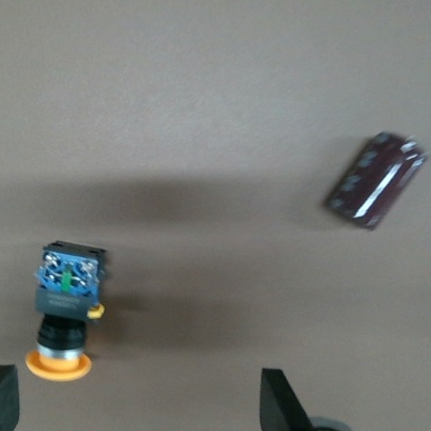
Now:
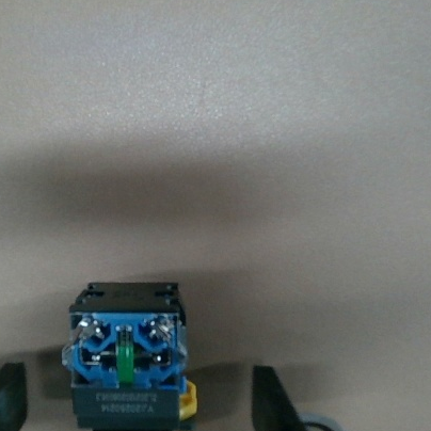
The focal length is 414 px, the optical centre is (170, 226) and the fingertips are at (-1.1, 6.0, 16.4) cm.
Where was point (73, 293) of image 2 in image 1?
[46, 243]
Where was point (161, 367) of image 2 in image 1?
[83, 286]
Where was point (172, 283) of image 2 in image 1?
[103, 248]
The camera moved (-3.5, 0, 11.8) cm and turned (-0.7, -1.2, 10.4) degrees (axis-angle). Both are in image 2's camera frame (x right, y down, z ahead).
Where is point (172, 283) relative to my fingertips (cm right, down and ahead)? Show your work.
In image 1: (103, 248)
Lens distortion: small
Without the rotation = (103, 248) rotated by (0.7, 1.2, -10.4) degrees = (116, 254)
Parallax in x = 116 − 172 = -56 px
Pixels from centre = 116 − 170 = -54 px
Depth = (focal length × move right − pixels from centre × move ahead) / parallax = (414 × (-3.5) − (-54) × 11.8) / (-56) = (-1449 − (-637.2)) / (-56) = -811.8 / (-56) = 14.5 cm
Right of the camera = (x − centre x) × depth / focal length = (172 − 170) × 14.5 / 414 = 0.1 cm
Down from the camera = (y − centre y) × depth / focal length = (283 − 226) × 14.5 / 414 = 2.0 cm
Offset = (right, down, depth) − fingertips = (0.1, 2.0, 14.5) − (-1.1, 6.0, 16.4) = (1.2, -4.0, -1.9) cm
Is that point where the fingertips would close? no
